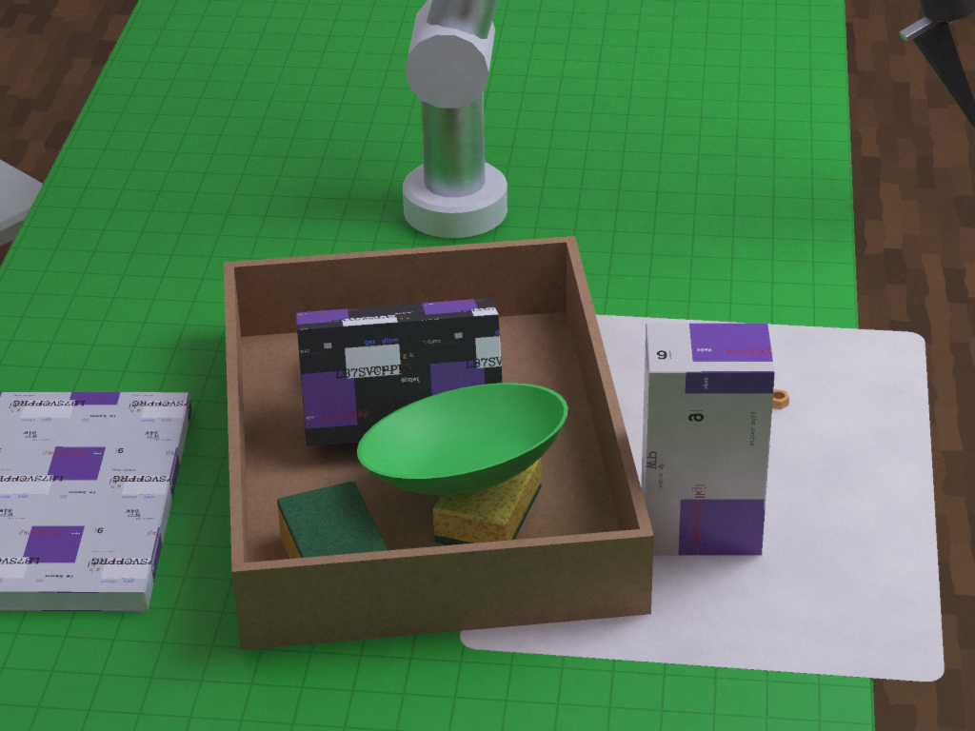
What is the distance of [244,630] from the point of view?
1607 mm

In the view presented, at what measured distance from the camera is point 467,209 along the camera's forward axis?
2039 mm

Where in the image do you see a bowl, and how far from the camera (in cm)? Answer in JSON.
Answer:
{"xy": [464, 438], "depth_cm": 175.0}

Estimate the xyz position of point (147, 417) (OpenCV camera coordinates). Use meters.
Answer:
(-0.276, 0.042, 1.816)

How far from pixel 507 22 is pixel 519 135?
0.796 ft

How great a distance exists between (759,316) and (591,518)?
0.316 meters

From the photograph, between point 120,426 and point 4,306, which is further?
point 4,306

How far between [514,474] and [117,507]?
12.38 inches

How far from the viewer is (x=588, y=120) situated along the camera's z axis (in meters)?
2.233

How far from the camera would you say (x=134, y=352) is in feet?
6.307

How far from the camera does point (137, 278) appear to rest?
2.016m

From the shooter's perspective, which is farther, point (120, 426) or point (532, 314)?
point (532, 314)

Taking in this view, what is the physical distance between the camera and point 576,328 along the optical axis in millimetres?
1890

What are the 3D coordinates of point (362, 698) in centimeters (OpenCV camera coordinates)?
(-8.8, 23.4, 157.7)

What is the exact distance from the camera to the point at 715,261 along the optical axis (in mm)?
2022

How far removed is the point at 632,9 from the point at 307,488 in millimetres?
875

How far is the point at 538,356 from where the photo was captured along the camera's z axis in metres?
1.901

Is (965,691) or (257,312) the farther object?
(965,691)
